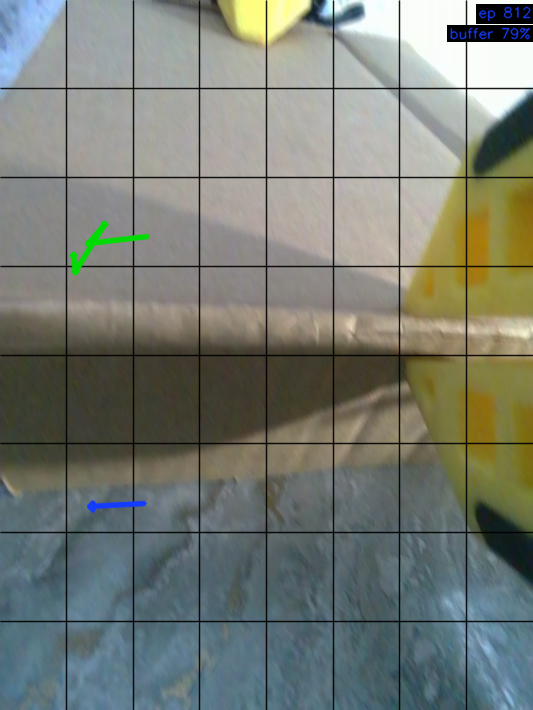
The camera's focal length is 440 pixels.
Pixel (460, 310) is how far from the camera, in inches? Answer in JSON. {"estimate_in": 2.6}
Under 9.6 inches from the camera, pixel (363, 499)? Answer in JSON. {"estimate": true}
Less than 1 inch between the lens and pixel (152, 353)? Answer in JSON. {"estimate": false}
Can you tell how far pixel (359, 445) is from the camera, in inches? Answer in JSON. {"estimate_in": 4.4}
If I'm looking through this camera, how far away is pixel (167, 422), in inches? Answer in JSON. {"estimate_in": 3.6}
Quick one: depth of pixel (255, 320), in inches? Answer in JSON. {"estimate_in": 3.2}
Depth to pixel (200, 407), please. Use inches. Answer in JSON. {"estimate_in": 3.6}
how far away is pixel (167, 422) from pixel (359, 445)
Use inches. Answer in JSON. {"estimate_in": 2.0}
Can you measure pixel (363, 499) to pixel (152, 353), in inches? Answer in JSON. {"estimate_in": 2.7}
